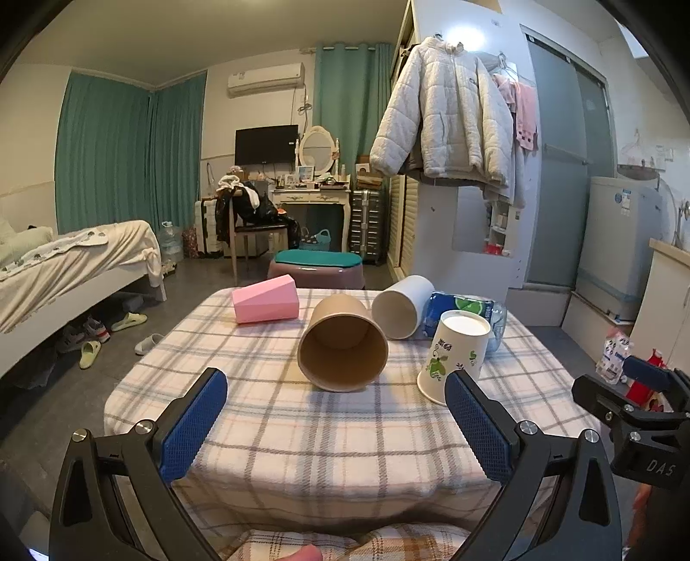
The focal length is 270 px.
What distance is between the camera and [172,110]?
2.403 m

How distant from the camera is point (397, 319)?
0.355m

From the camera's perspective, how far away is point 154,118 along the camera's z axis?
7.958 ft

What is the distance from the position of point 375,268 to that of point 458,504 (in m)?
2.336

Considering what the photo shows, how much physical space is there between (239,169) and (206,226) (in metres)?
0.705

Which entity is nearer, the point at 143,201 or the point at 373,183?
the point at 373,183

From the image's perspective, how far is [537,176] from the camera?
3.500 ft

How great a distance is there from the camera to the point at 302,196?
234.4cm

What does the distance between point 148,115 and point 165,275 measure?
250.9cm

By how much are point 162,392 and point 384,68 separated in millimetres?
3221

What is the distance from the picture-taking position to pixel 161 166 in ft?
8.908

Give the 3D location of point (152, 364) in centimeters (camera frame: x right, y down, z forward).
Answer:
(-23.7, 9.0, 27.6)

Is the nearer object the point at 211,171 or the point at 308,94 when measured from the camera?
the point at 308,94

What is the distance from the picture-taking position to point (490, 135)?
32.46 inches

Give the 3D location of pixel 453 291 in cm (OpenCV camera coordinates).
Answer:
(64.4, -1.9, 134.3)

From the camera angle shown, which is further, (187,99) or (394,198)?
(187,99)

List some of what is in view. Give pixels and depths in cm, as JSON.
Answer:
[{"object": "plain white cup", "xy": [403, 307], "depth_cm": 34.4}, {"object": "blue-labelled plastic bottle", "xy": [440, 305], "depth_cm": 33.4}, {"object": "plaid-clothed worktop", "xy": [302, 436], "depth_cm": 20.8}, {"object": "pink faceted cup", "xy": [265, 299], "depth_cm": 38.0}, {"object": "brown cardboard cup", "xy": [343, 343], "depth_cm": 32.8}]

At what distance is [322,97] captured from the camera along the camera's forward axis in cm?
227.4
